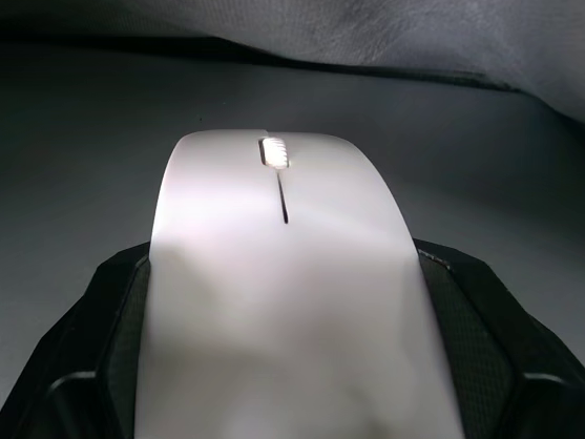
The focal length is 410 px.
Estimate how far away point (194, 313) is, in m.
0.077
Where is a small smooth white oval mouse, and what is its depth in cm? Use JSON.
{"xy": [292, 352], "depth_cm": 7.3}
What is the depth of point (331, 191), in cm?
9.7
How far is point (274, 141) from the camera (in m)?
0.110
